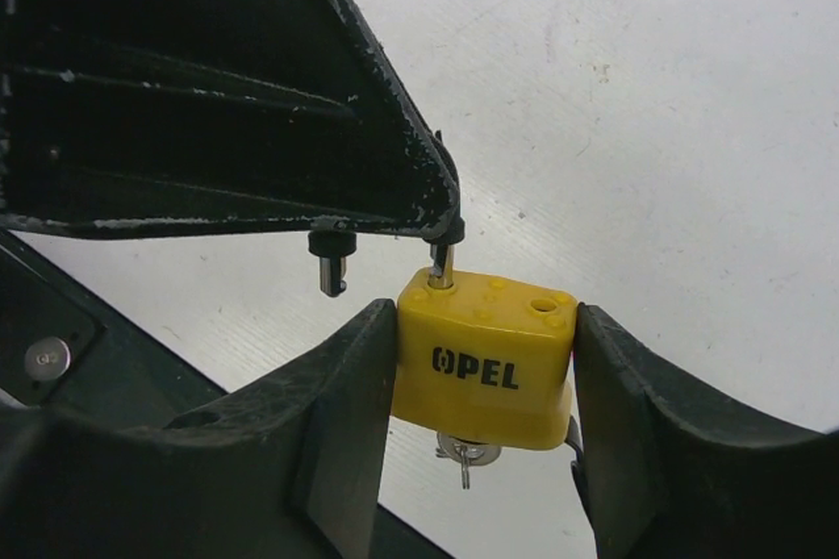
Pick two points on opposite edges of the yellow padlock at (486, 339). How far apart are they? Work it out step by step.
True span ≈ 4.1 cm
Opposite edges: (474, 442), (494, 276)
Apparent span = √((494 - 474)² + (442 - 276)²) = 167 px
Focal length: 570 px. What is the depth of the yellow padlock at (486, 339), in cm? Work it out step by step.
Distance from the camera = focal length · true span / apparent span = 570 · 4.1 / 167 = 14.0 cm
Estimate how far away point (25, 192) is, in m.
0.078
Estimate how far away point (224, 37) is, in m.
0.090
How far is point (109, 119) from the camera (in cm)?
8.4
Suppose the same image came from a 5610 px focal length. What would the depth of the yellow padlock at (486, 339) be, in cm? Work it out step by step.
Distance from the camera = focal length · true span / apparent span = 5610 · 4.1 / 167 = 137.7 cm
